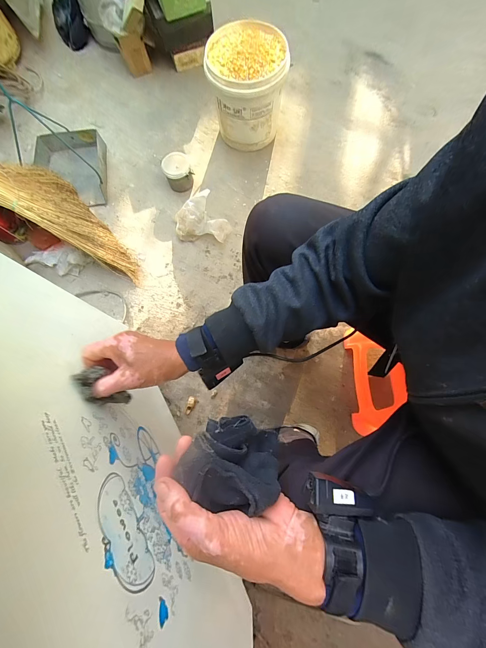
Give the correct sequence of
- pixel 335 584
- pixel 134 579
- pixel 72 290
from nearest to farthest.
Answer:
1. pixel 335 584
2. pixel 134 579
3. pixel 72 290

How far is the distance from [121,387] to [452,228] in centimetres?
38.6

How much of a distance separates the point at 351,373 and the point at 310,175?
784 millimetres

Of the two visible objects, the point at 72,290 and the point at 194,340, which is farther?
the point at 72,290

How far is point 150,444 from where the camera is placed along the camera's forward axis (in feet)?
1.664

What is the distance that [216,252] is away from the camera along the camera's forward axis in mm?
1002

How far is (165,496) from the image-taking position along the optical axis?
25.0cm

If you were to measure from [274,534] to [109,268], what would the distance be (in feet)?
3.003

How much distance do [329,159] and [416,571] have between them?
1266 millimetres

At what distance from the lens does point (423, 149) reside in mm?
1153

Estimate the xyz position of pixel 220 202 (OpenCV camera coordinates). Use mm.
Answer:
(-85, -462, 1056)

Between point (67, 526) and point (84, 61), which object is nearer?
point (67, 526)

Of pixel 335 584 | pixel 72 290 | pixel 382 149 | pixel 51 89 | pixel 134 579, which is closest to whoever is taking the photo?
pixel 335 584

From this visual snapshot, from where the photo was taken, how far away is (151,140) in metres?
1.133

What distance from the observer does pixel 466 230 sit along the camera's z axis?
210 mm

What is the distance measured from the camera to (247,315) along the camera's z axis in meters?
0.361

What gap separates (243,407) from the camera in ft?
2.868

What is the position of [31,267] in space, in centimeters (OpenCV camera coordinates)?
(-77.6, -20.8, 101.1)

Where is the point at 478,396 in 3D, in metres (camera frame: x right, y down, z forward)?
(0.195, 0.060, 0.229)

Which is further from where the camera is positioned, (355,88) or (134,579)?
(355,88)

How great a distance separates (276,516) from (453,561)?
6.50 inches

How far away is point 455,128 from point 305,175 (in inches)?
29.15

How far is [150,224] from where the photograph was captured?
3.413ft
